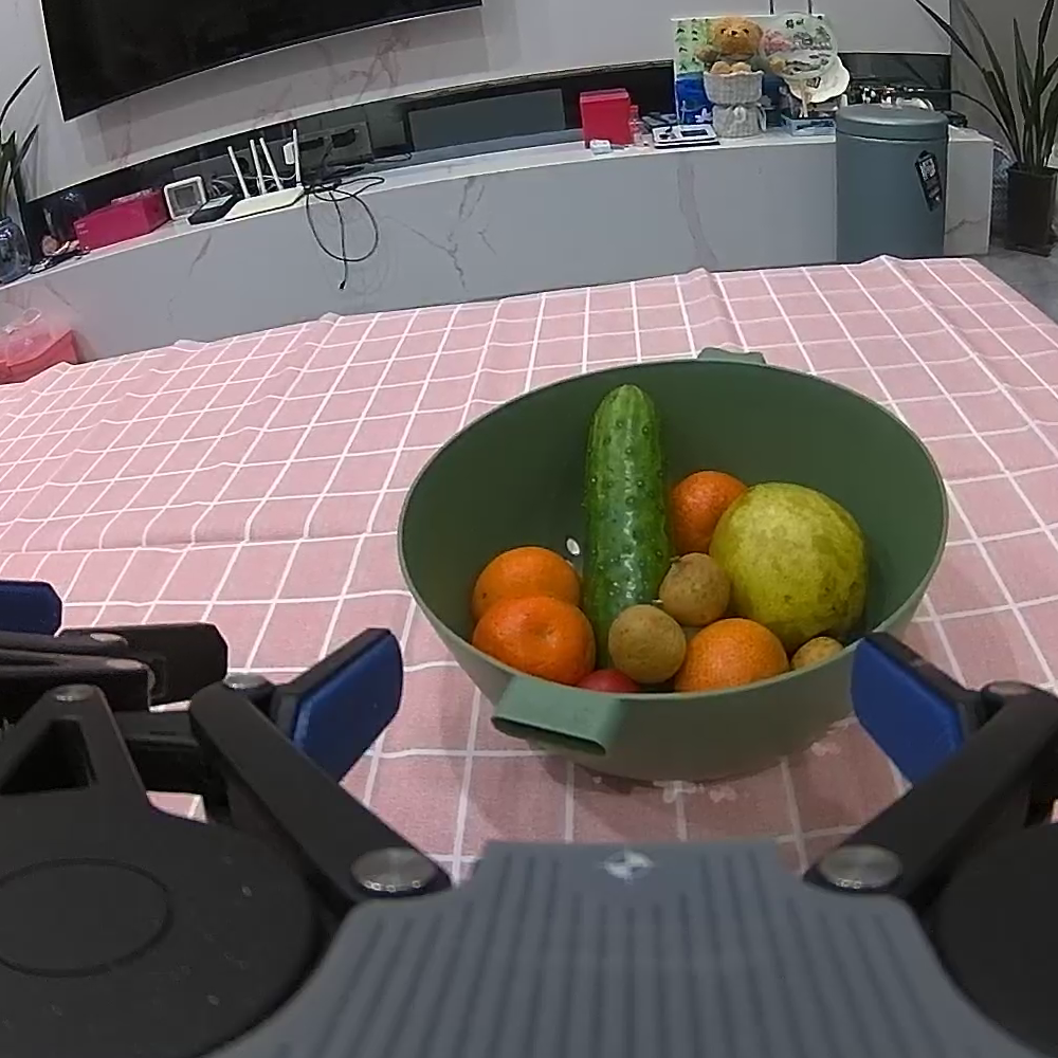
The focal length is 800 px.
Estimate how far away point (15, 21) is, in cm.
149.2
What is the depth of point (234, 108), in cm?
177.7
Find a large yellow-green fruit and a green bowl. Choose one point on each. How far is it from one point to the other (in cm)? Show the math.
Large yellow-green fruit: pixel (790, 566), depth ≈ 28.2 cm
Green bowl: pixel (890, 430), depth ≈ 30.8 cm
Gap across the image ≈ 6.8 cm
Depth gap = 30.8 - 28.2 = 2.6 cm
Total distance = sqrt(gap across the image^2 + depth gap^2) = sqrt(6.8^2 + 2.6^2) = 7.3 cm
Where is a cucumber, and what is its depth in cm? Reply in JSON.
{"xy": [628, 518], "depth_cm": 31.2}
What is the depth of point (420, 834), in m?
0.26
